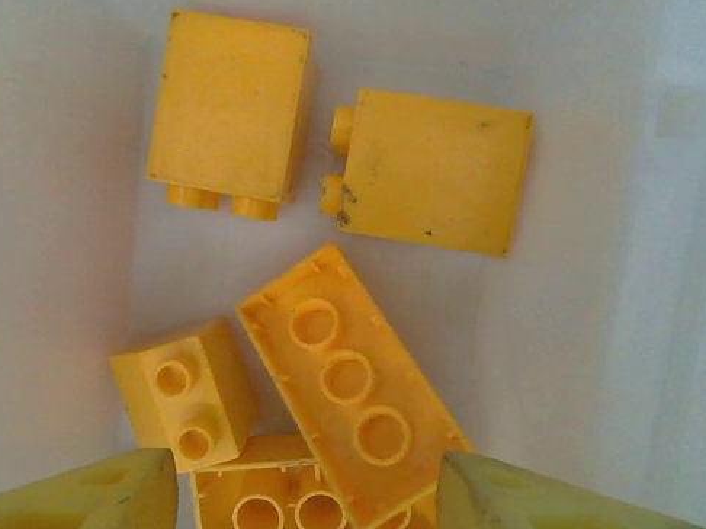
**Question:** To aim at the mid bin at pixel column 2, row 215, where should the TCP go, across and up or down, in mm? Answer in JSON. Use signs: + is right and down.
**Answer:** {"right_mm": -56, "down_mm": -35}

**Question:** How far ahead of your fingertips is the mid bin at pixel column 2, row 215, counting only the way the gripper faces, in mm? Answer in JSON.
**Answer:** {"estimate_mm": 28}

